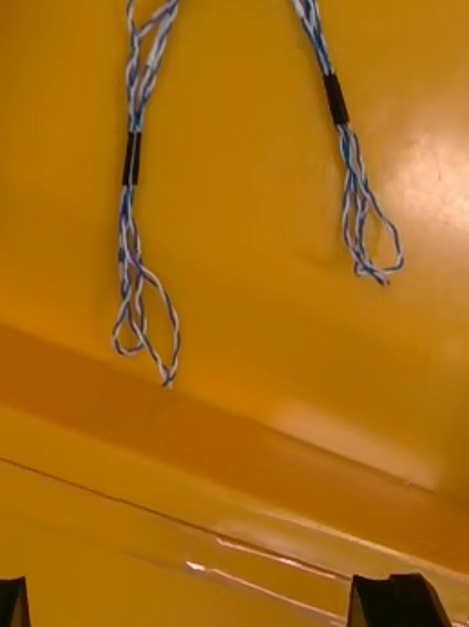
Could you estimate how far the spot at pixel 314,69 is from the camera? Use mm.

264

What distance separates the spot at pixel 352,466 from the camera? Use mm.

299

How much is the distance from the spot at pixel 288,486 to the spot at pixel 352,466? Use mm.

58

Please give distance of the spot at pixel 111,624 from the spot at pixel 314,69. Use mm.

233

